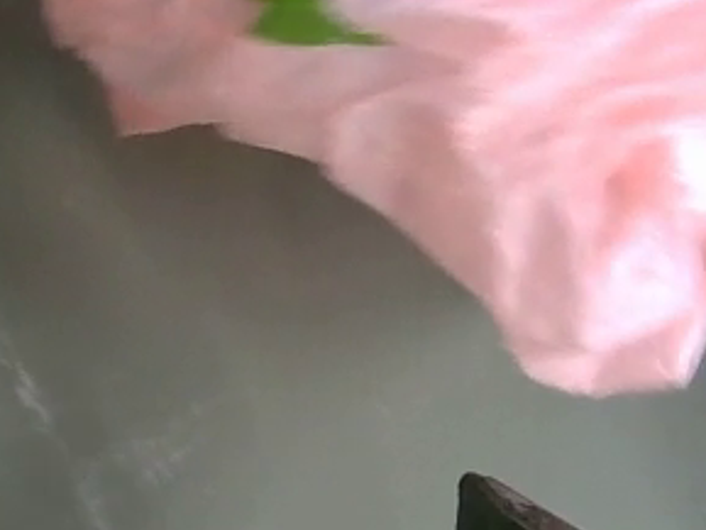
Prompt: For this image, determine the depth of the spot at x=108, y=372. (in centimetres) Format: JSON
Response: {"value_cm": 17.9}

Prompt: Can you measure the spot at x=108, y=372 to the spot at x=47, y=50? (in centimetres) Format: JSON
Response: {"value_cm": 6.1}

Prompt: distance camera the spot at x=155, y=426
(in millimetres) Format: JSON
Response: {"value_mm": 185}

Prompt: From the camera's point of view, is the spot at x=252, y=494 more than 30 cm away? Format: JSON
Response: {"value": false}

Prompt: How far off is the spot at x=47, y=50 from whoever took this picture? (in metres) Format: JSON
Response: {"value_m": 0.175}

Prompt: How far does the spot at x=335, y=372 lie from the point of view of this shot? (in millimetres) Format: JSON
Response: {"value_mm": 218}

